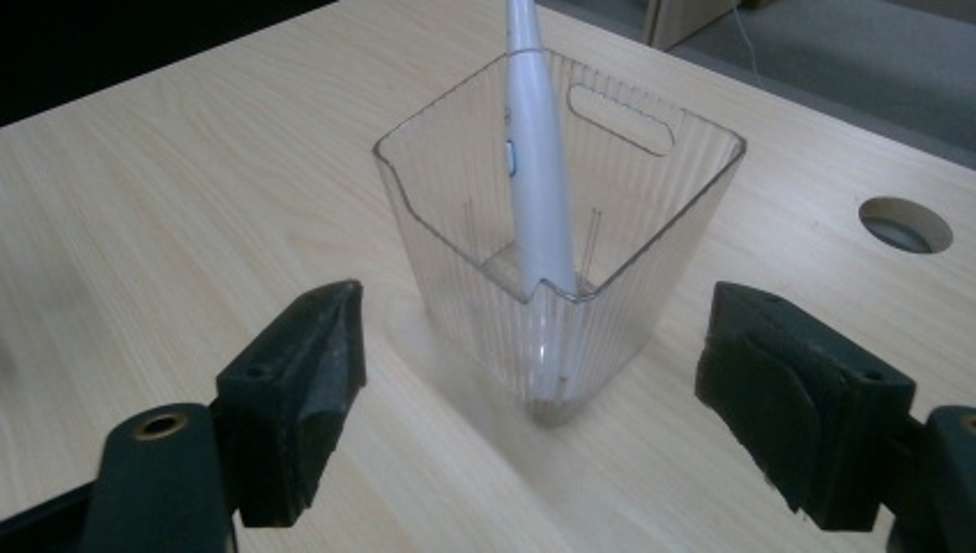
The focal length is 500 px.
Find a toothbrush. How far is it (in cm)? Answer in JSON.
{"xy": [537, 164], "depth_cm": 20.7}
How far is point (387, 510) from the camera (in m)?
0.210
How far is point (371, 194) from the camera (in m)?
0.333
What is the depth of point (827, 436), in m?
0.069
